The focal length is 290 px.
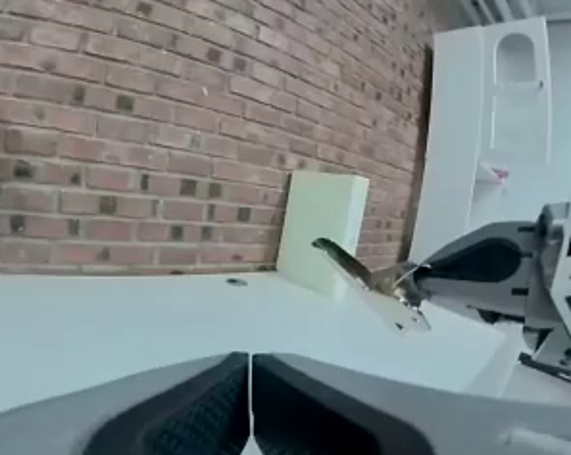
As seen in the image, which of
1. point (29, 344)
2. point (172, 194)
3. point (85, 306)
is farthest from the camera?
point (172, 194)

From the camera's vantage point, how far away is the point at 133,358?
14.59 inches

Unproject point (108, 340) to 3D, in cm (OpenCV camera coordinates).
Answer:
(-27.1, 18.2, 38.9)

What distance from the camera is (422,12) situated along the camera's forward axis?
1306 mm

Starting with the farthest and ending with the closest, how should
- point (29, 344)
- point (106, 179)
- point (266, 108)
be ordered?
1. point (266, 108)
2. point (106, 179)
3. point (29, 344)

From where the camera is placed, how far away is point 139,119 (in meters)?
0.589

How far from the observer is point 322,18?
87.5 centimetres

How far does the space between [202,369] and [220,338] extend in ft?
1.397

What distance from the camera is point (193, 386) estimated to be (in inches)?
3.11

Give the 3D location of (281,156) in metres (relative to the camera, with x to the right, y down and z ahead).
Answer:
(-0.010, -0.219, 0.877)

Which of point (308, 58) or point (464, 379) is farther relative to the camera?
point (308, 58)

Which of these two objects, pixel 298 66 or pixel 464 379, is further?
pixel 298 66

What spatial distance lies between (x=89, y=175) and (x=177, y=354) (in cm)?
43.0

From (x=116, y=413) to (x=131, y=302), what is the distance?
1.777 ft

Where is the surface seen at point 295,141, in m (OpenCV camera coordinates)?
(0.033, -0.274, 0.898)

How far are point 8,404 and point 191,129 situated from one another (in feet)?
2.138

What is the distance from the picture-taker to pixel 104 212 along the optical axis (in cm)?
58.2

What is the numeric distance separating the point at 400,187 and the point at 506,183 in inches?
34.37

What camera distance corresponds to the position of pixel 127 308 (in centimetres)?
49.9

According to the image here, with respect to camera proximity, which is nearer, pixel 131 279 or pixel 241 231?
pixel 131 279

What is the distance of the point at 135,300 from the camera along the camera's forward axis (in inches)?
21.02

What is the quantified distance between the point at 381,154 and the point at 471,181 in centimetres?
44.0

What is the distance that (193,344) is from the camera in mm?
446
